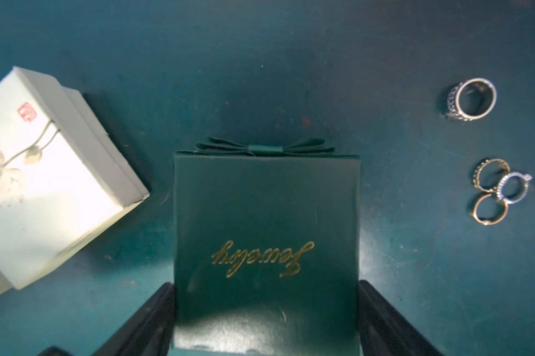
(1) Is the lid located at (x=265, y=227) inside 0.72 inches of the manipulator's finger tips? True or false?
Solution: false
